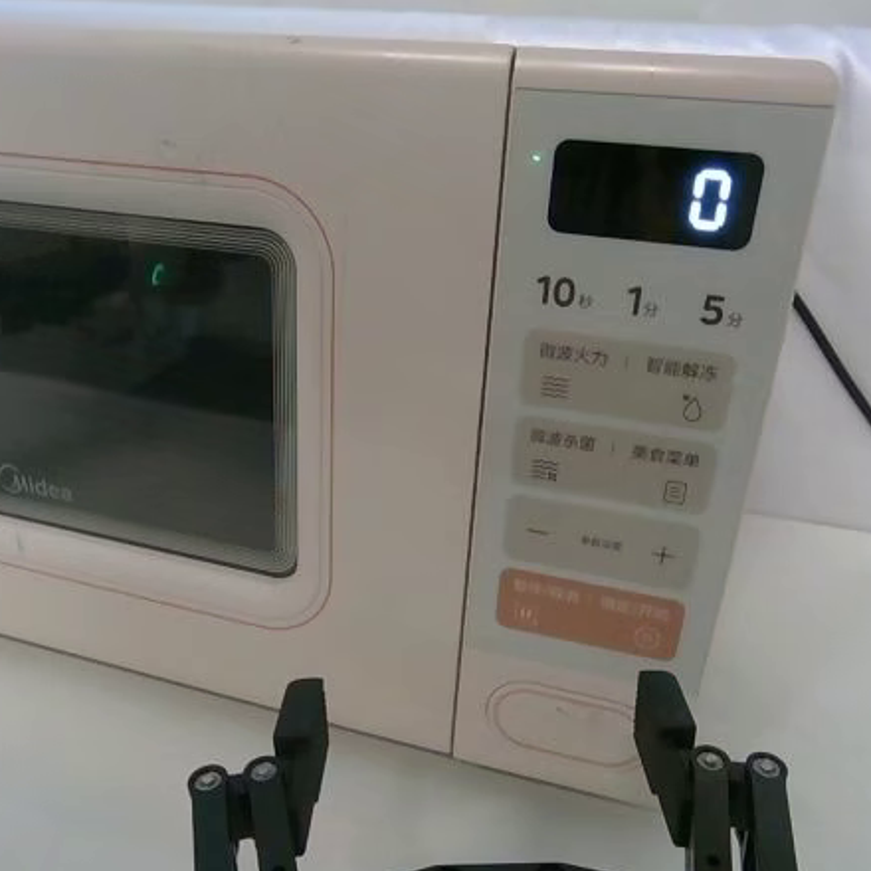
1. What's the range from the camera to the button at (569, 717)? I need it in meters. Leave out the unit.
0.266
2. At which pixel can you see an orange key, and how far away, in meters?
(590, 616), 0.248 m
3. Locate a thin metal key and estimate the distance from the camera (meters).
no thin metal key in view
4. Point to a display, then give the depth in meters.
(656, 194), 0.199 m
